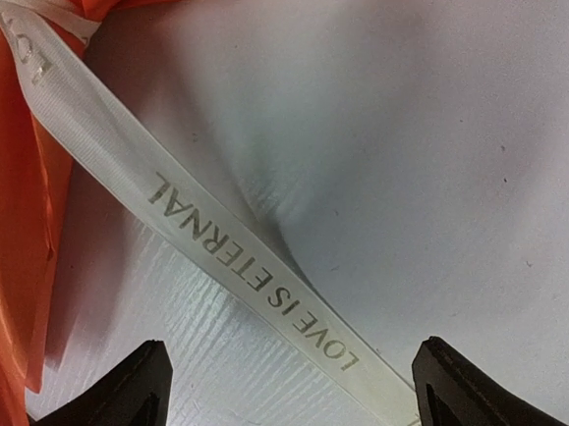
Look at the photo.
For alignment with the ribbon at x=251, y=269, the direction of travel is left.
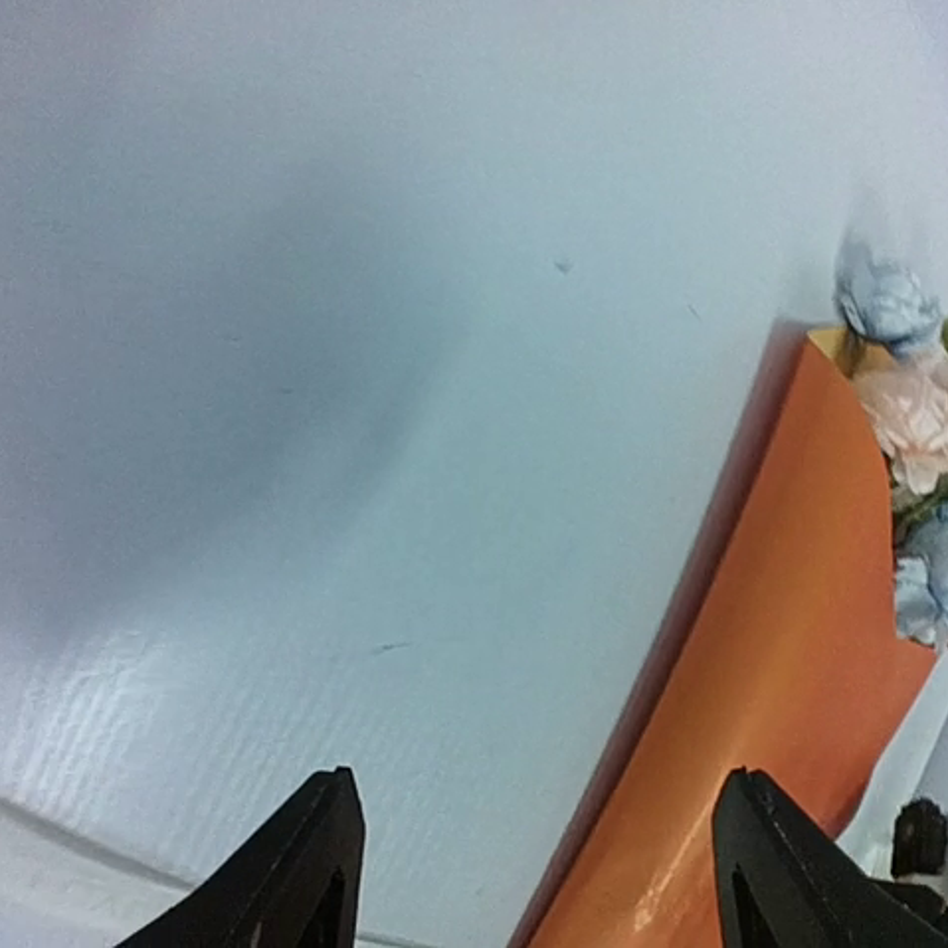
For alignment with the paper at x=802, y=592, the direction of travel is right.
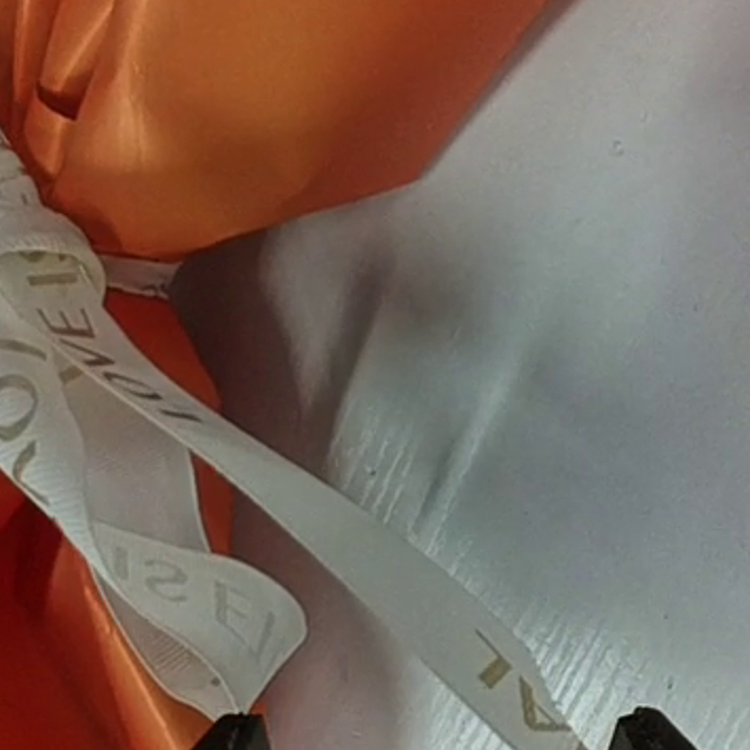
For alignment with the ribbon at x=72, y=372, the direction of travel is left.
